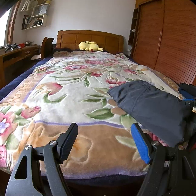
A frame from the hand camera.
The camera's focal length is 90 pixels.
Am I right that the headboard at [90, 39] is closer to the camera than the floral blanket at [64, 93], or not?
no
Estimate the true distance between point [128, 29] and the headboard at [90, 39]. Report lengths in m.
approximately 0.939m
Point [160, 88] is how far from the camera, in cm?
approximately 58.5cm
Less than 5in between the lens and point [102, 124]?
no
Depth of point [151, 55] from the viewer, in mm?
approximately 1092mm
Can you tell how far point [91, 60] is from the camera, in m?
approximately 1.077m
